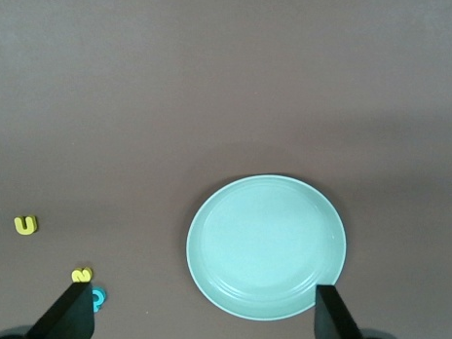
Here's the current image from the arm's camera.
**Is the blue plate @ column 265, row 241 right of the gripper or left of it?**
Going by the photo, right.

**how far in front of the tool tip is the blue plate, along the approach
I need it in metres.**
0.315 m.

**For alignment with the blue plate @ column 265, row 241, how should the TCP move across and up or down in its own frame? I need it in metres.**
Move the gripper 0.057 m to the right and 0.088 m down.

